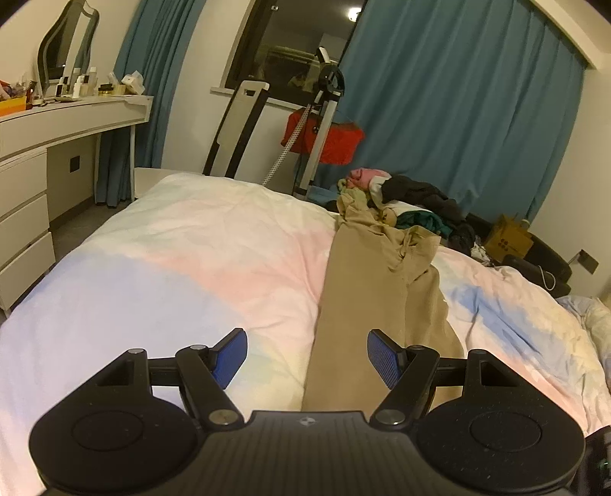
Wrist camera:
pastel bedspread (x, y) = (190, 260)
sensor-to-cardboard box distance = 1.46 m.
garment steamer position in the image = (325, 114)
